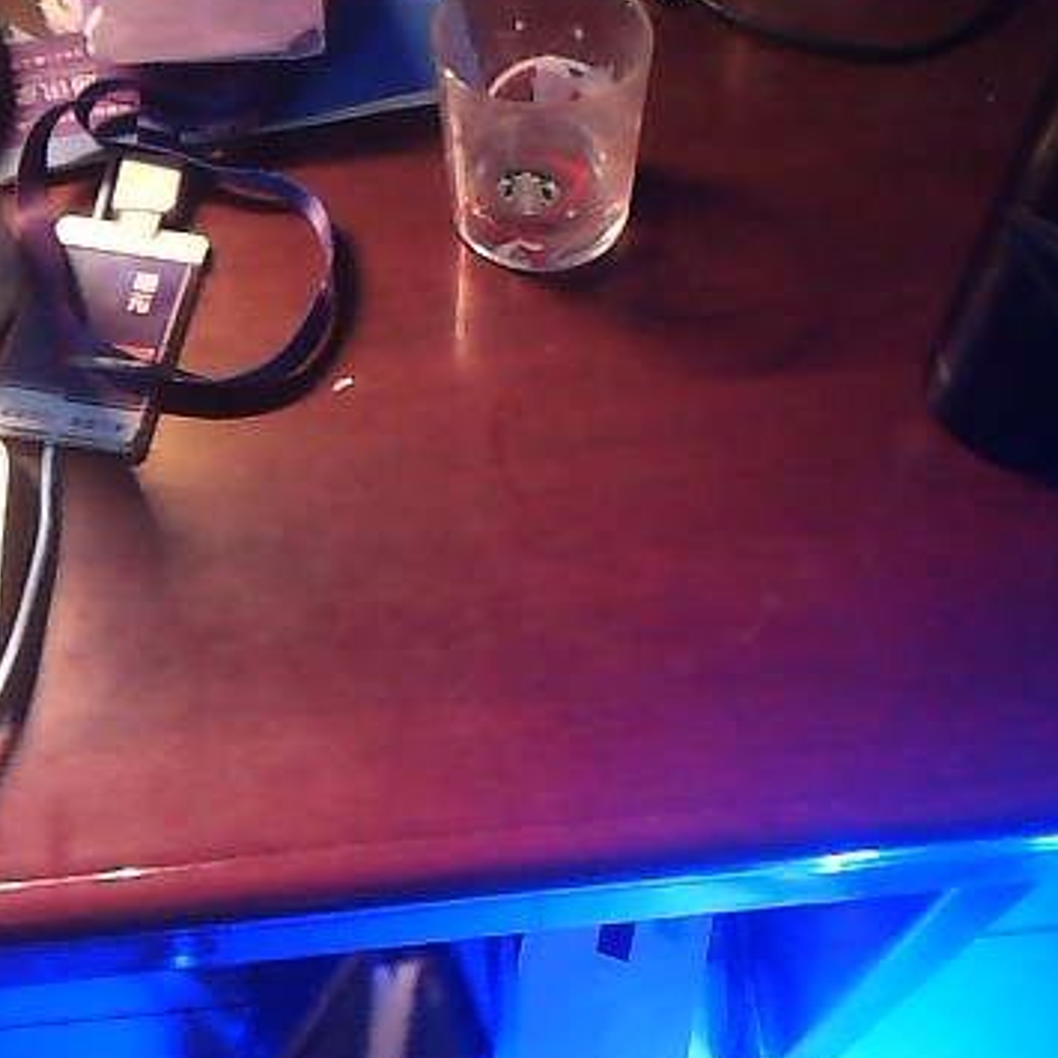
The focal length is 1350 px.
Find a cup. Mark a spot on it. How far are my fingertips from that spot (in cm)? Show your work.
Where the fingertips would meet: at (390, 981), depth ≈ 9.5 cm
Cup: at (540, 46), depth ≈ 51.9 cm
Ahead = object depth - fingertip depth = 51.9 - 9.5 = 42.4 cm
Right of the fingertips ≈ 1.6 cm
Down from the fingertips ≈ -18.8 cm
Distance = √(ahead² + right² + down²) = √(42.4² + 1.6² + (-18.8)²) = 46.4 cm
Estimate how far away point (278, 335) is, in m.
0.523
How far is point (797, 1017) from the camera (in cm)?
105.5
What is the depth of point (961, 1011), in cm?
122.4
